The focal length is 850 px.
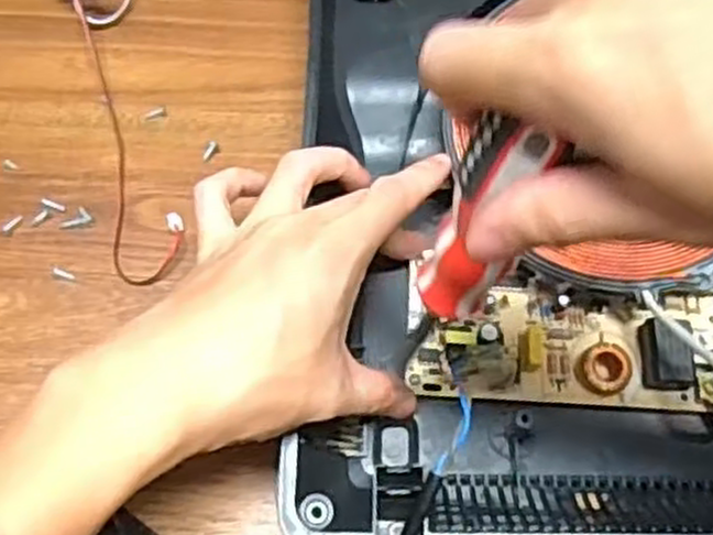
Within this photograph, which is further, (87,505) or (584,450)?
(584,450)

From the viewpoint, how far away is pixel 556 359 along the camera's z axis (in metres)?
0.392

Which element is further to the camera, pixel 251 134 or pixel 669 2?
pixel 251 134

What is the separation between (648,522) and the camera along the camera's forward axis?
38.2 cm

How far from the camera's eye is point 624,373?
1.254ft

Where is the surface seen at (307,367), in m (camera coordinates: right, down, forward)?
(-0.018, 0.037, 0.323)

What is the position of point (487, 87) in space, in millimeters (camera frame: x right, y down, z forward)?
(31, -42, 194)

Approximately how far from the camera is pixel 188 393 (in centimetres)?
29.6

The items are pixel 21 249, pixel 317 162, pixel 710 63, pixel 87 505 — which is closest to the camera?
pixel 710 63

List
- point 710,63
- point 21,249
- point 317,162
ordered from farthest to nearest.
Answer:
point 21,249, point 317,162, point 710,63

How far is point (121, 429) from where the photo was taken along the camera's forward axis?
0.289m

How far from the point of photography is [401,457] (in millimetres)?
395

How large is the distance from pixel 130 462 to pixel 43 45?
293 millimetres

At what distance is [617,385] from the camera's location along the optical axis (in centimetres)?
38.1

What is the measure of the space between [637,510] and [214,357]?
20.5 cm

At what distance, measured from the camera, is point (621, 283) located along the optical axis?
1.244 ft

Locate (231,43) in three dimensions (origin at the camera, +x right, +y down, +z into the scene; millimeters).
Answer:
(-72, -129, 485)

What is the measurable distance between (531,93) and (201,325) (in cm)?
16.7

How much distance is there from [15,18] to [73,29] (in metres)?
0.035

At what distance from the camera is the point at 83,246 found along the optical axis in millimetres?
439

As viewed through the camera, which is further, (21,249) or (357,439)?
(21,249)

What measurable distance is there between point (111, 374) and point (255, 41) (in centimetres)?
25.3

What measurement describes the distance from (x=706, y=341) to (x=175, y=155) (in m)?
0.282
